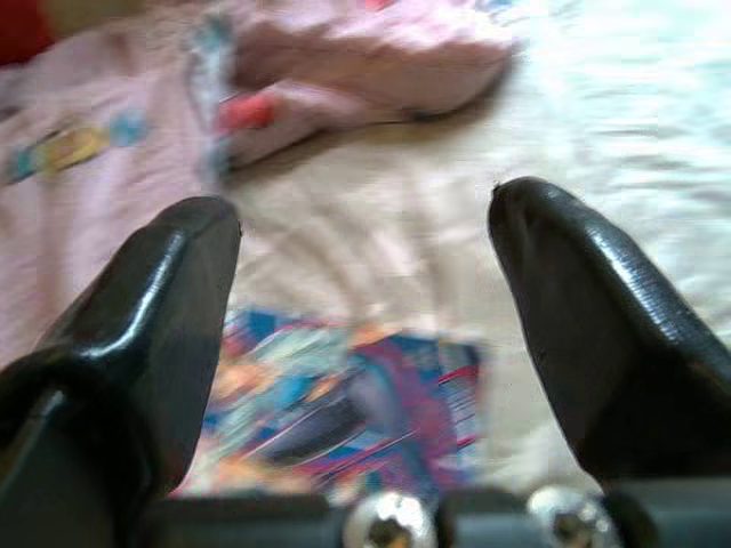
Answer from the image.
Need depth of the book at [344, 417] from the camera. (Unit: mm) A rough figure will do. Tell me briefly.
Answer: 296 millimetres from the camera.
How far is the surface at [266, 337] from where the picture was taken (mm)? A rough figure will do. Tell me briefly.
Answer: 341 millimetres from the camera.
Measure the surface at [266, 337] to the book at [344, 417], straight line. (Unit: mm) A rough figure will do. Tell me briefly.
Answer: About 87 millimetres, straight-line.
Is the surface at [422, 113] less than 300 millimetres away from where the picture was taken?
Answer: No.
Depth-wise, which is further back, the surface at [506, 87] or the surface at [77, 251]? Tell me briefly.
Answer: Probably the surface at [506, 87].
